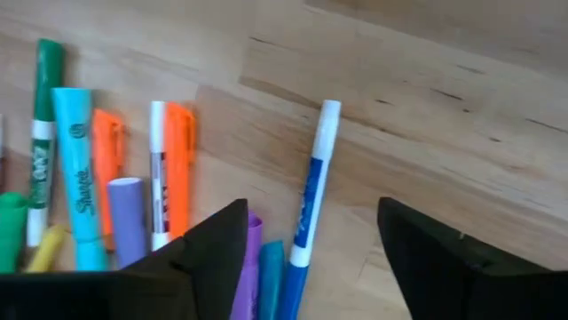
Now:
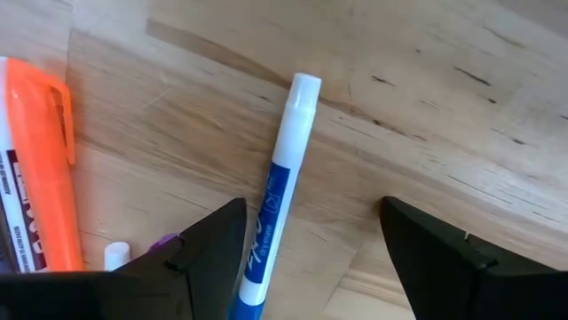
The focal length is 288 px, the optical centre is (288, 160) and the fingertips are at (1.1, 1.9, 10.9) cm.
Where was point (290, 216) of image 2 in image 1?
[325, 198]
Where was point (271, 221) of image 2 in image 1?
[311, 198]
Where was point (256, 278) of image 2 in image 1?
[302, 243]
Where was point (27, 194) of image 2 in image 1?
[166, 180]
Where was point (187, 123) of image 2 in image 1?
[260, 135]
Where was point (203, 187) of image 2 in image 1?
[266, 177]
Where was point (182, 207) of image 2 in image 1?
[251, 192]
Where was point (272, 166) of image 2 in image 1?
[311, 160]
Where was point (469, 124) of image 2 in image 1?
[453, 128]
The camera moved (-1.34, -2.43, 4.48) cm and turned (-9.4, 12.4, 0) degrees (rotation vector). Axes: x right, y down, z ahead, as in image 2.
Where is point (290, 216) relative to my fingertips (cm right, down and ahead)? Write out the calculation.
Match in image 1: (325, 198)
Lens distortion: small
Corrected for the turn = (325, 198) rotated by (9.4, -12.4, 0) degrees = (262, 150)
Shift in y = 150 - 216 = -66 px
Pixels from centre = 150 - 160 = -10 px
Depth = (focal length * move down - pixels from centre * move ahead) / shift = (288 * (-2.43) - (-10) * 4.48) / (-66) = (-699.84 - (-44.8)) / (-66) = -655.04 / (-66) = 9.9 cm
Right of the camera = (x - centre x) * depth / focal length = (290 - 288) * 9.9 / 288 = 0.1 cm
Down from the camera = (y - centre y) * depth / focal length = (216 - 160) * 9.9 / 288 = 1.9 cm
From the fingertips = (right, down, depth) - fingertips = (0.1, 1.9, 9.9) - (1.1, 1.9, 10.9) = (-1.0, 0.0, -1.0) cm
Would closing now pinch that exact spot? yes
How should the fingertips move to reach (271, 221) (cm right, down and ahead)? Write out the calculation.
Match in image 1: (311, 198)
Lens distortion: small
Corrected for the turn = (311, 198) rotated by (9.4, -12.4, 0) degrees = (248, 150)
Shift in y = 150 - 221 = -71 px
Pixels from centre = 150 - 160 = -10 px
Depth = (focal length * move down - pixels from centre * move ahead) / shift = (288 * (-2.43) - (-10) * 4.48) / (-71) = (-699.84 - (-44.8)) / (-71) = -655.04 / (-71) = 9.2 cm
Right of the camera = (x - centre x) * depth / focal length = (271 - 288) * 9.2 / 288 = -0.5 cm
Down from the camera = (y - centre y) * depth / focal length = (221 - 160) * 9.2 / 288 = 1.9 cm
From the fingertips = (right, down, depth) - fingertips = (-0.5, 1.9, 9.2) - (1.1, 1.9, 10.9) = (-1.6, 0.0, -1.7) cm
Would closing now pinch that exact spot? yes
